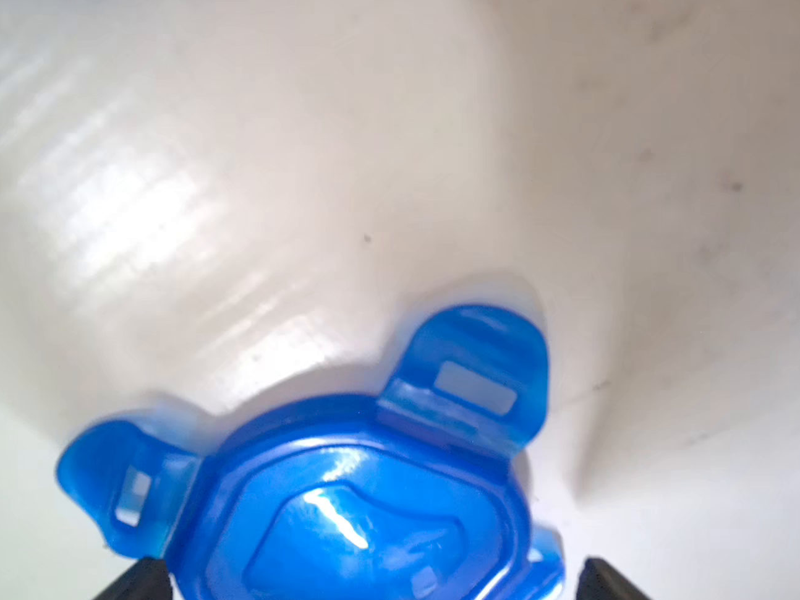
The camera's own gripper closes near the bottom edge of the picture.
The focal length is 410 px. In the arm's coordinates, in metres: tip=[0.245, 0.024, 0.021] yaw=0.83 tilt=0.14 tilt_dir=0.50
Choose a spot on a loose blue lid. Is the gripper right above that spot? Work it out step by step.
Loose blue lid: pixel (351, 540)
Where the gripper would land: (370, 561)
Gap right in the picture ≈ -0.004 m
Gap up in the picture ≈ 0.007 m
Picture right, in the arm's axes = (cos(yaw), sin(yaw)) = (cos(0.83), sin(0.83)) = (0.675, 0.738)
Picture up, in the arm's axes = (-sin(yaw), cos(yaw)) = (-0.738, 0.675)
Move = gap right · picture right + gap up · picture up = -0.004 · (0.675, 0.738) + 0.007 · (-0.738, 0.675) = (-0.008, 0.002) m
Goal = tip + move = (0.245, 0.024) + (-0.008, 0.002) = (0.237, 0.026) m
Distance to move = √((-0.008)² + 0.002²) = 0.008 m
Lined up (within 0.02 m)? 0.008 < 0.02, so yes
